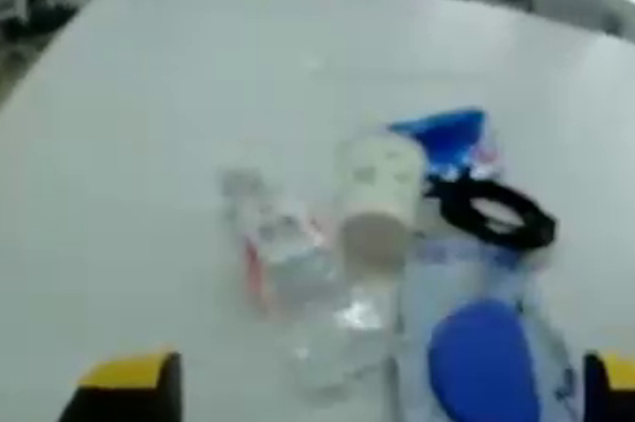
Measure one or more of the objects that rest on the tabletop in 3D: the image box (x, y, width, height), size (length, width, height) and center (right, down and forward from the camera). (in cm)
1. clear plastic bottle: [222, 169, 170, 221], [17.0, 7.4, 5.4], [-2.1, 2.8, 26.5] cm

